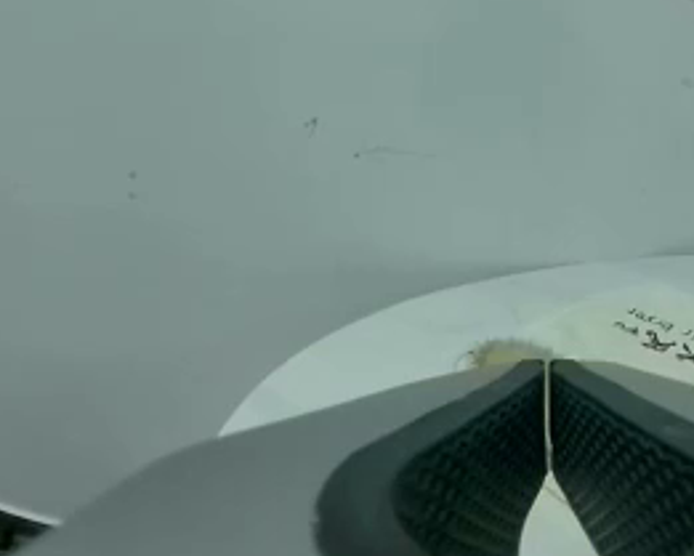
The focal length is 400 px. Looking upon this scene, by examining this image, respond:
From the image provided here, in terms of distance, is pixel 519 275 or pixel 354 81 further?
pixel 519 275

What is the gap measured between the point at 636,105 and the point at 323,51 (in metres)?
0.456

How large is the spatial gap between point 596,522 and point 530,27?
1.753 feet

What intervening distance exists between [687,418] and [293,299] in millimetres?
561

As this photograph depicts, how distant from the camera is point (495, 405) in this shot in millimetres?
91

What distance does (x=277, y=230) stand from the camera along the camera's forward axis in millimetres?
562

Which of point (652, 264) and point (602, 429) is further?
point (652, 264)

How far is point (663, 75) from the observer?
415 mm

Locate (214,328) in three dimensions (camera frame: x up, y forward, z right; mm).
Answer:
(-73, 634, -189)

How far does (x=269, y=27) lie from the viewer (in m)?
0.453

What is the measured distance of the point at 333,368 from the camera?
1.441ft

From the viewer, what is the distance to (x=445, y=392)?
0.099 metres

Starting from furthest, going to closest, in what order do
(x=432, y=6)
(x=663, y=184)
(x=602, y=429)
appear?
(x=663, y=184), (x=432, y=6), (x=602, y=429)

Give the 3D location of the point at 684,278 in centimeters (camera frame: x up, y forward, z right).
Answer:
(-2.9, 47.6, 50.1)

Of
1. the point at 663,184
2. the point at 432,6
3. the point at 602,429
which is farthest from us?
the point at 663,184

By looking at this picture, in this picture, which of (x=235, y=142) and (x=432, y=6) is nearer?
(x=432, y=6)

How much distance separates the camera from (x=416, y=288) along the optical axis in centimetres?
58.8

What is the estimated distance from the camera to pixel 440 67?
17.87 inches

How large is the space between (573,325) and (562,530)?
176 mm

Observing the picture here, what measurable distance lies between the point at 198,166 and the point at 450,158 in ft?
1.059

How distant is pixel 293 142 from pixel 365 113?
9.6 centimetres

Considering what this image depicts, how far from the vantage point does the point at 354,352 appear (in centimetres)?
45.8

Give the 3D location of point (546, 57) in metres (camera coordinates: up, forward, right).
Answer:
(0.291, 0.430, 0.243)
